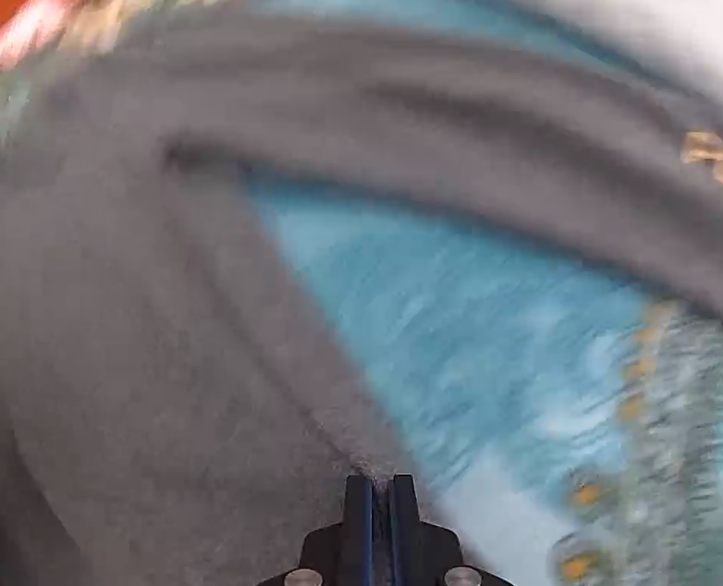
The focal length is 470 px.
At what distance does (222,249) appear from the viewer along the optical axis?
196 mm

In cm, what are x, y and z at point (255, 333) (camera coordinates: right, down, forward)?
(-3.9, 1.4, 17.0)

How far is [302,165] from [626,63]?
0.214m

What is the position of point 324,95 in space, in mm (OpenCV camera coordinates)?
(-21, -113, 249)

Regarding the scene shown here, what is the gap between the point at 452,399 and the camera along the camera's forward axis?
14.7 centimetres

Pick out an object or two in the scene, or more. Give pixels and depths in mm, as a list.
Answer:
- grey leg [161, 377]: 165 mm

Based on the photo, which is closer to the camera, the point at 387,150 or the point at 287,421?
the point at 287,421

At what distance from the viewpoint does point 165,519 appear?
0.134 meters

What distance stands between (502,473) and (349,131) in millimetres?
174

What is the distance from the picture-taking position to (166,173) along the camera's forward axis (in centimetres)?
23.1

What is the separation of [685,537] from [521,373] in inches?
3.15

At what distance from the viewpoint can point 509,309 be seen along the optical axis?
16.4 cm

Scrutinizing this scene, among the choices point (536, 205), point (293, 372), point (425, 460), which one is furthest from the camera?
point (536, 205)

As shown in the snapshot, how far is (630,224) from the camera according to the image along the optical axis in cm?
17.7

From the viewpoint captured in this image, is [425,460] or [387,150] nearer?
[425,460]

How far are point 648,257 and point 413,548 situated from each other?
151 mm

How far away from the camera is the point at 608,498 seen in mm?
120

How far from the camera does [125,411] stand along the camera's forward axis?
6.25 inches
